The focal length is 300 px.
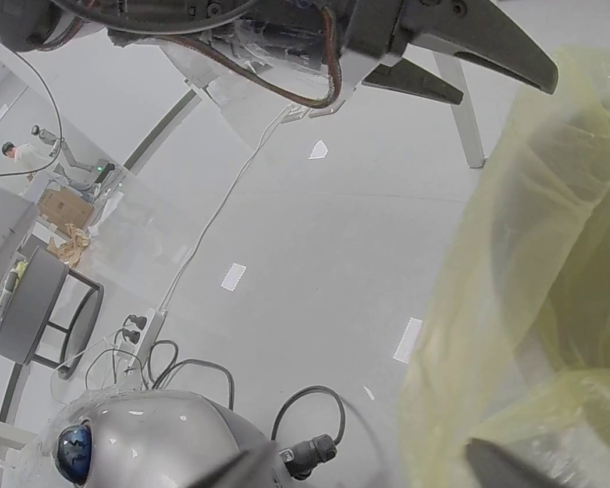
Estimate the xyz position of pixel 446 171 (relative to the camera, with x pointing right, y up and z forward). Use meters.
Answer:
(0.232, 0.129, 0.472)

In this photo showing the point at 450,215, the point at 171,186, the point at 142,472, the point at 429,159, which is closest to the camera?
the point at 142,472

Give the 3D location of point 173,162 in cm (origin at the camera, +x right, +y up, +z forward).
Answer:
(-79.8, 49.8, 180.2)

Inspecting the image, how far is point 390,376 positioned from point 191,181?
1.21m

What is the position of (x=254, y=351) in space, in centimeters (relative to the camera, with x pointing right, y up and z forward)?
(-9.2, -18.1, 50.0)

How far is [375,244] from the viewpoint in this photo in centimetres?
47.1

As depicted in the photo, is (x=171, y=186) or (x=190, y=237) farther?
(x=171, y=186)

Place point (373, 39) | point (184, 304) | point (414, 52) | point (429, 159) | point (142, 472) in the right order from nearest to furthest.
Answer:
point (373, 39) < point (142, 472) < point (429, 159) < point (184, 304) < point (414, 52)

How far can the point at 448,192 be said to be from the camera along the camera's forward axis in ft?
1.45

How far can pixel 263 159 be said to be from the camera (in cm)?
94.3

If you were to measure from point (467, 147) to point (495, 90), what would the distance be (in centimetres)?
24.7

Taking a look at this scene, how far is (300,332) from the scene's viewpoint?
0.46 meters

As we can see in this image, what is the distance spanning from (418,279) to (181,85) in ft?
13.09

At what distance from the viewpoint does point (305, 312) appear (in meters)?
0.48

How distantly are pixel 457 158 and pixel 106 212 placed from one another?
2.86m

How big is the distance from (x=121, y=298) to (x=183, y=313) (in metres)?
0.54

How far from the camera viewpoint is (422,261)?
1.310 feet

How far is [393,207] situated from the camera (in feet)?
1.62

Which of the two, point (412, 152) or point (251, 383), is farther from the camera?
point (412, 152)

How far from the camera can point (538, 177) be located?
0.12 metres

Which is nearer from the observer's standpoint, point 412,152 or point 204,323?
point 412,152

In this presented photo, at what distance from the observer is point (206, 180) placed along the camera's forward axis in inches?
45.98

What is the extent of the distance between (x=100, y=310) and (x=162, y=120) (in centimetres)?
283.6
